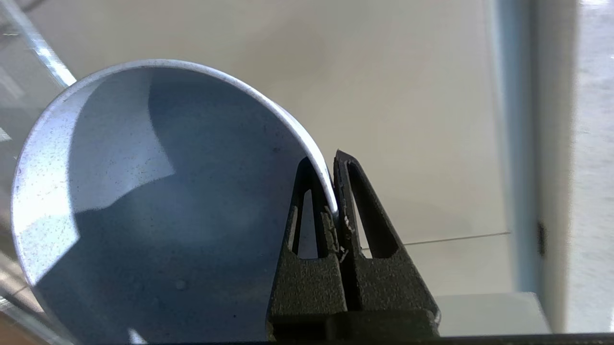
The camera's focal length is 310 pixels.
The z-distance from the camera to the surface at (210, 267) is 6.9 inches.
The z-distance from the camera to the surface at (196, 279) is 6.9 inches.
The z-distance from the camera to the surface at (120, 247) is 6.4 inches.
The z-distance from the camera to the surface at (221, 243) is 7.0 inches.
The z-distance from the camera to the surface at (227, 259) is 7.0 inches.
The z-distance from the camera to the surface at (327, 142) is 9.6 inches.
